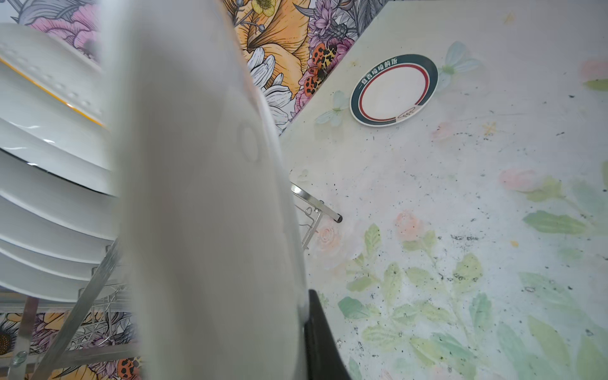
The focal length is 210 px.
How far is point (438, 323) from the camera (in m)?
0.30
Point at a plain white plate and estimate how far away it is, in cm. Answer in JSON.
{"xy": [77, 207], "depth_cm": 18.1}
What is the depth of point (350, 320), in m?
0.36
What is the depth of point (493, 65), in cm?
38.8
